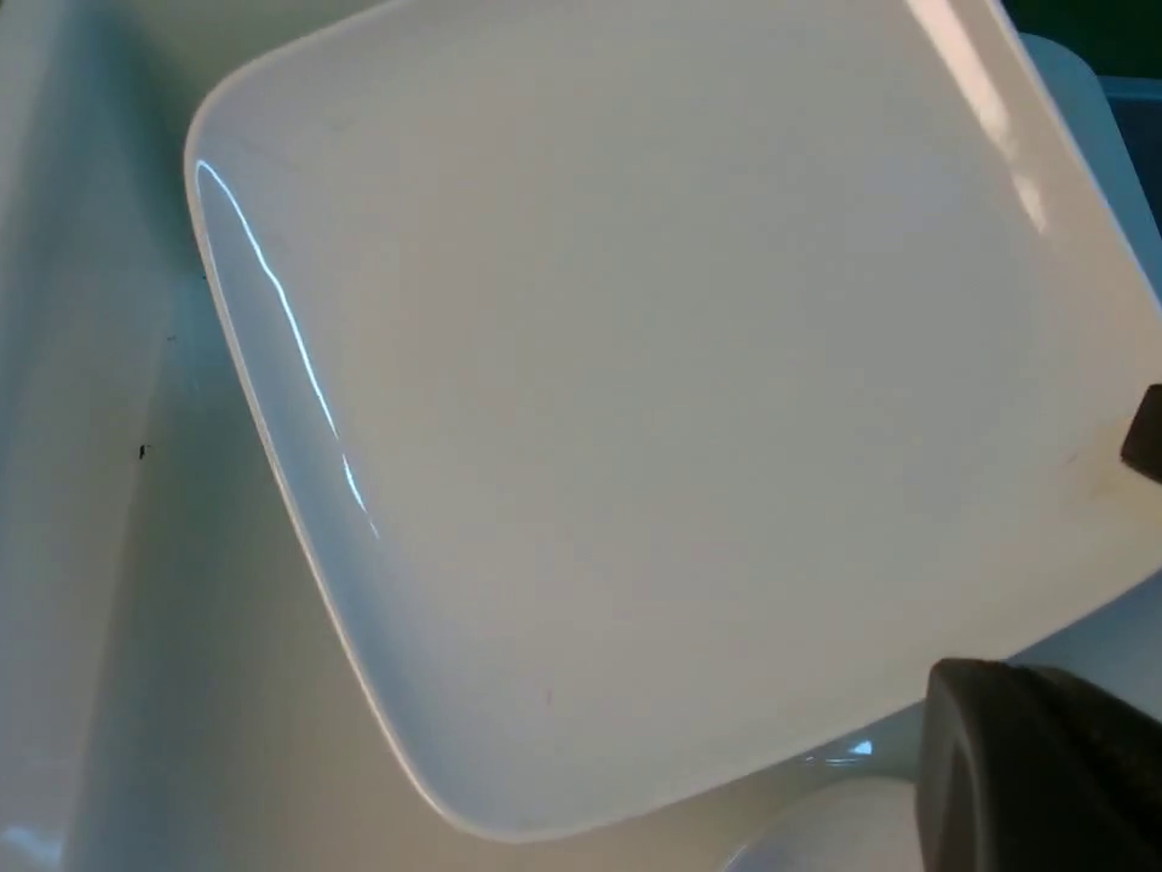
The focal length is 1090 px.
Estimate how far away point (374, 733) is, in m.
0.395
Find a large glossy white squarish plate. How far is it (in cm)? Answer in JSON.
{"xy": [666, 424], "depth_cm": 31.1}
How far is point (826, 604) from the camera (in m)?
0.299
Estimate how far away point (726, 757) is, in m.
0.286
